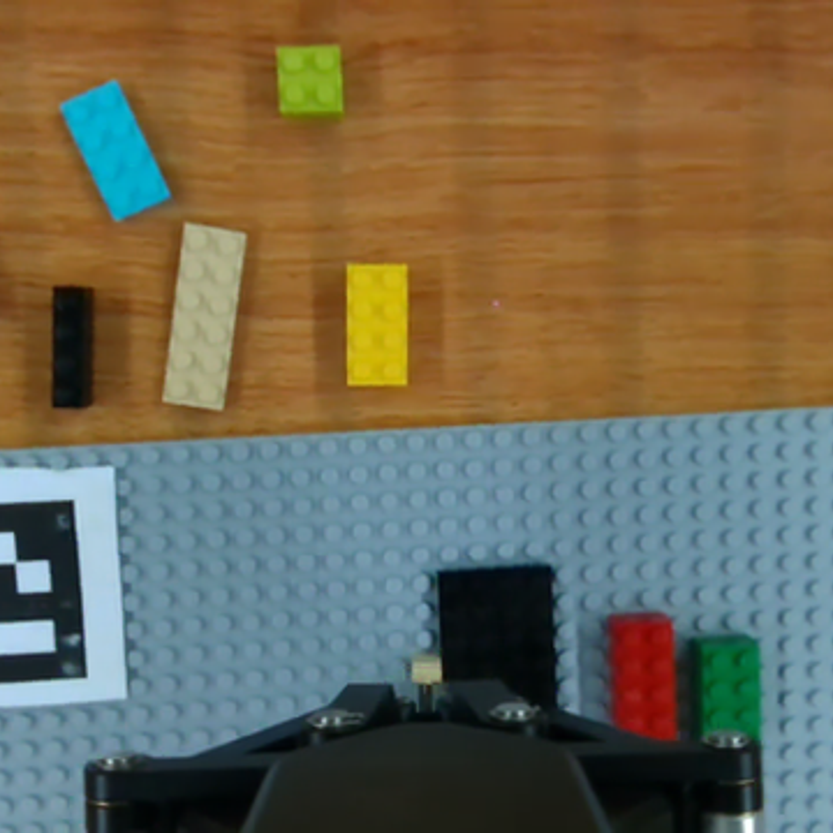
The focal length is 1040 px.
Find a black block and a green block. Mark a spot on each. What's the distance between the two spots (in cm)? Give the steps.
Black block: pixel (496, 600), depth: about 28.6 cm
Green block: pixel (311, 68), depth: about 26.4 cm
Offset across the image: about 14.6 cm
Depth offset = 28.6 - 26.4 = 2.2 cm
Total distance = sqrt(offset across the image^2 + depth offset^2) = sqrt(14.6^2 + 2.2^2) = 14.8 cm
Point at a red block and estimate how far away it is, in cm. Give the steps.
Location: (639, 632)
Edges: (612, 678), (675, 675)
Size in pixels = sqrt((675 - 612)^2 + (678 - 675)^2) = 63 px
Actual size: about 1.7 cm
Distance from the camera = focal length * actual size / size in pixels = 1040 * 1.7 / 63 = 28.1 cm
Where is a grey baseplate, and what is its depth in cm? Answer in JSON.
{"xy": [769, 524], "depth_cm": 29.4}
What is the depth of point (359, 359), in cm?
27.5
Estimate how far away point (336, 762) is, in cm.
11.8
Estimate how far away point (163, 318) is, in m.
0.281
